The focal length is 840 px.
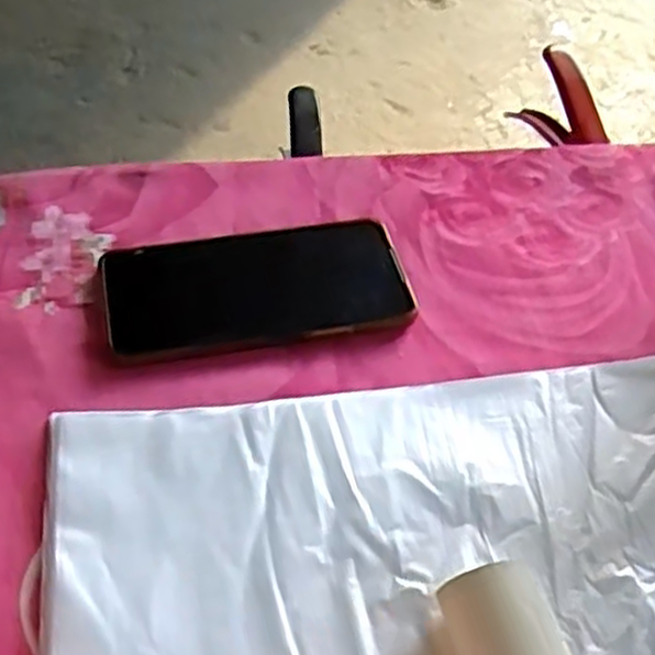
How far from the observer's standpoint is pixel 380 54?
1.549 metres

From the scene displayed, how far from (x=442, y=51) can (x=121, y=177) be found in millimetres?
1198

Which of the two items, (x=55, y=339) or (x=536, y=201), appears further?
(x=536, y=201)

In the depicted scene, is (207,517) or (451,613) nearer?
(451,613)

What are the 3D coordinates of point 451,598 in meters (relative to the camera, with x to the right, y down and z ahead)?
(0.046, 0.102, 0.325)

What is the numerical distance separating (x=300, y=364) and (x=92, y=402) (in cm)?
10.4

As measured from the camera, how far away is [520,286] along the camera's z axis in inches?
18.62

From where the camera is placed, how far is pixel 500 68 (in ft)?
5.172

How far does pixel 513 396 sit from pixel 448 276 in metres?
0.089

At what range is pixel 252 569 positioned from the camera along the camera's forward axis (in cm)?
35.3

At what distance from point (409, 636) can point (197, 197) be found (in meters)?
0.272

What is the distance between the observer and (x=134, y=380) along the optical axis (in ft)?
1.340

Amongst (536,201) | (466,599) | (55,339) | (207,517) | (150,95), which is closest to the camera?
(466,599)

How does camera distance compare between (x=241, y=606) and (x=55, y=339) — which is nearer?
(x=241, y=606)

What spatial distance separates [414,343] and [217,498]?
0.445 ft

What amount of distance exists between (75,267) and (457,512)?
9.46 inches

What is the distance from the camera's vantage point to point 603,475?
39.6 cm

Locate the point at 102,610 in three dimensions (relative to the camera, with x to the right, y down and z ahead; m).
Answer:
(-0.092, 0.115, 0.339)

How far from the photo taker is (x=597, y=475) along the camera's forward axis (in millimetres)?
395

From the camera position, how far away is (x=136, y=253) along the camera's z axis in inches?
17.99

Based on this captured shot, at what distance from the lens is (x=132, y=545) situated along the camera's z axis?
1.172 feet

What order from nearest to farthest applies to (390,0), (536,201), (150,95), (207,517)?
(207,517) → (536,201) → (150,95) → (390,0)

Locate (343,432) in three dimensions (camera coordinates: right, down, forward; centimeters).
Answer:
(0.7, 4.9, 39.7)
